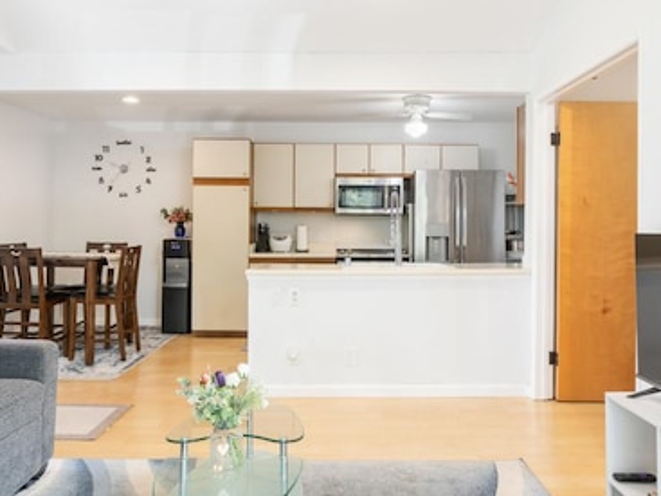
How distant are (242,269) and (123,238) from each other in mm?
1615

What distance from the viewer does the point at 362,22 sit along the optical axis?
3668 millimetres

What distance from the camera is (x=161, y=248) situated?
6.53 m

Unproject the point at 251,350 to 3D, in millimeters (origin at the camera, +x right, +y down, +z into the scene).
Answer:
(-551, 704, 3967)

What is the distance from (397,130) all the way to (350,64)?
2492 millimetres

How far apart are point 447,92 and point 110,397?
3.12 metres

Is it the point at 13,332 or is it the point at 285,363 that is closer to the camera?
the point at 285,363

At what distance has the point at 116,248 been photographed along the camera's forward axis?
236 inches

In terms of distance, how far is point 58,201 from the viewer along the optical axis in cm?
652

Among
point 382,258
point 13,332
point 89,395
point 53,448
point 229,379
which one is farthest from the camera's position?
point 382,258

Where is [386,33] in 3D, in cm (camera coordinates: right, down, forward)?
(36, -142, 377)

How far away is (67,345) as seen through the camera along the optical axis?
16.4 ft

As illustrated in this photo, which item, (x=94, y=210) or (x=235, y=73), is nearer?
(x=235, y=73)

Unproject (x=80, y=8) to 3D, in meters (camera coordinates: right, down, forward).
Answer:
(-1.58, -1.51, 3.54)

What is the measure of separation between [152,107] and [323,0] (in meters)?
2.60

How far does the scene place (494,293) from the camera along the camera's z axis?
159 inches

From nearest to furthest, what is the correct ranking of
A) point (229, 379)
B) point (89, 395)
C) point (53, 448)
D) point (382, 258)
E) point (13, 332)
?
point (229, 379) < point (53, 448) < point (89, 395) < point (13, 332) < point (382, 258)

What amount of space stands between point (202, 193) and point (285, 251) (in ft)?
3.51

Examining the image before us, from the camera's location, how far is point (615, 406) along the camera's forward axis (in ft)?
6.60

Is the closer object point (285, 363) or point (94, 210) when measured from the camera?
point (285, 363)

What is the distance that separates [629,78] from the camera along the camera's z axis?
12.0 ft

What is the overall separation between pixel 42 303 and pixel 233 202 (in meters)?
2.08

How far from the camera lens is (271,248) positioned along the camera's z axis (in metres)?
6.30
